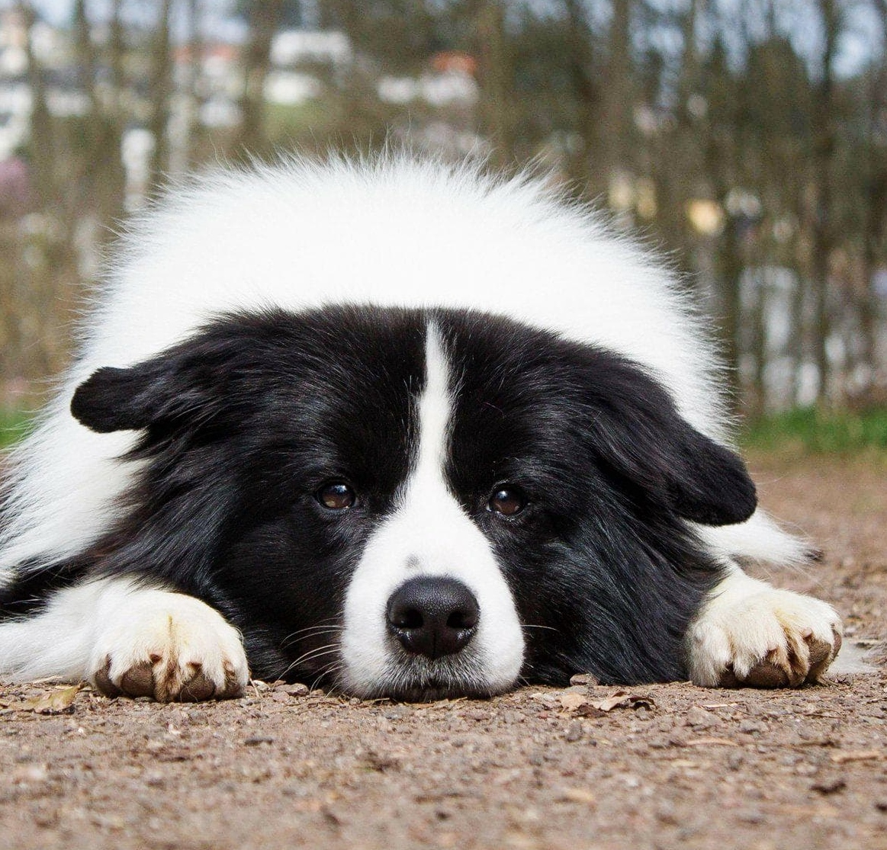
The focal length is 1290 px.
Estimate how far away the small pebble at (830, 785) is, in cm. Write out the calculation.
Opposite edges: (810, 789), (845, 782)
Actual size ≈ 6.2 cm
Apparent size = √((845 - 810)² + (789 - 782)²) = 36 px
Depth = focal length × actual size / apparent size = 1290 × 6.2 / 36 = 222.2 cm
